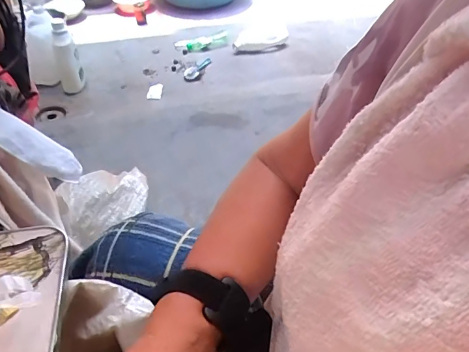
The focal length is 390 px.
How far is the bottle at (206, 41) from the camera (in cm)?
150.1
